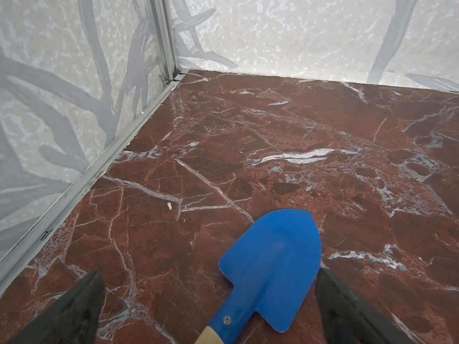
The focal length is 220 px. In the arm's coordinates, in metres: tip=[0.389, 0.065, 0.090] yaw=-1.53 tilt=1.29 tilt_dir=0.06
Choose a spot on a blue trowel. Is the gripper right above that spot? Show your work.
Blue trowel: pixel (271, 262)
Spot straight below the gripper: (214, 323)
Error right in the picture ~ 0.047 m
Error up in the picture ~ 0.037 m
Picture right, in the arm's axes = (cos(yaw), sin(yaw)) = (cos(-1.53), sin(-1.53)) = (0.041, -0.999)
Picture up, in the arm's axes = (-sin(yaw), cos(yaw)) = (0.999, 0.041)
Move = error right * picture right + error up * picture up = 0.047 * (0.041, -0.999) + 0.037 * (0.999, 0.041) = (0.039, -0.045) m
Target = tip + move = (0.389, 0.065) + (0.039, -0.045) = (0.428, 0.020) m
Length of the move = sqrt(0.039**2 + (-0.045)**2) = 0.060 m
Lined up (within 0.02 m)? 0.060 >= 0.02, so no
